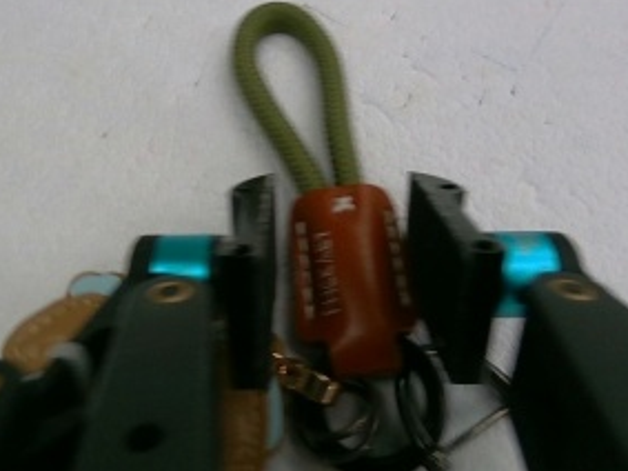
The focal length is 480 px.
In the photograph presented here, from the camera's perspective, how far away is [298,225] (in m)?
0.10

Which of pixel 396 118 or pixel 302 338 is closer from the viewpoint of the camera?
pixel 302 338

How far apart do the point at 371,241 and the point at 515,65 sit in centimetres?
7.8

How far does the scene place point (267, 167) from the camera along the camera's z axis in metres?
0.12

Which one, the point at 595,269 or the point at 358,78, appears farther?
the point at 358,78

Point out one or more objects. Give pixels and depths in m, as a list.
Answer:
- keychain (340, 276): 0.094 m

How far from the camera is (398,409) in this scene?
0.290 ft

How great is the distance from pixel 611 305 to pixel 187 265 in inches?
2.53

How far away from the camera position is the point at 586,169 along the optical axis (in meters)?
0.12

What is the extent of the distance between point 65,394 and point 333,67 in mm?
101

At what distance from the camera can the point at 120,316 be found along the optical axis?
0.217 ft

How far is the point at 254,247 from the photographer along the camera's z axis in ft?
0.25

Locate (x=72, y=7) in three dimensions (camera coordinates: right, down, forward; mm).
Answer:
(-69, -65, 136)

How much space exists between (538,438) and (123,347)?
2.27 inches

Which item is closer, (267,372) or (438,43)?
(267,372)

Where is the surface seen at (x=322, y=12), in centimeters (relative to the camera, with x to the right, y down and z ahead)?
(0.3, -6.6, 14.4)

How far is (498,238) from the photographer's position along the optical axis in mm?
85

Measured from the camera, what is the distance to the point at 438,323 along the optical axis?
8.8 cm
